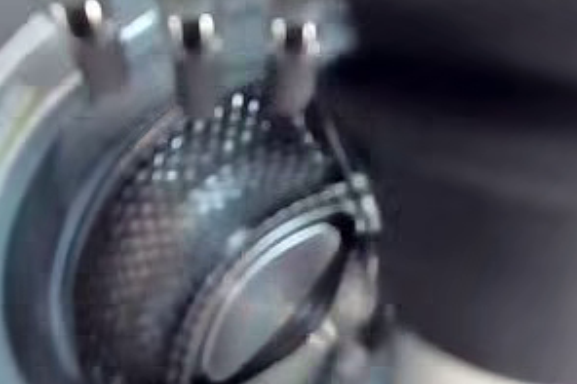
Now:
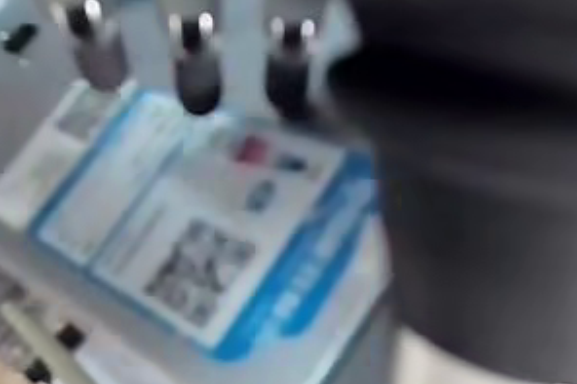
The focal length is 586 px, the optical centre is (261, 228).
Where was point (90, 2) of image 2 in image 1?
on the gripper
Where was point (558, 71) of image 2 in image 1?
on the gripper
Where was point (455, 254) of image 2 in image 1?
on the gripper
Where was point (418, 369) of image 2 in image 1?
on the gripper
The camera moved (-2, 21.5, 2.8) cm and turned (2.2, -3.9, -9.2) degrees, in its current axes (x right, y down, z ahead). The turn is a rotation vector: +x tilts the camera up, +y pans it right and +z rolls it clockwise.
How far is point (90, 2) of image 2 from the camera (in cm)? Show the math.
In image 1: it moves with the camera, so can't triangulate
Depth ≈ 13.6 cm
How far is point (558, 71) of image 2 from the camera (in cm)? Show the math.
In image 1: it moves with the camera, so can't triangulate
Depth ≈ 4.3 cm
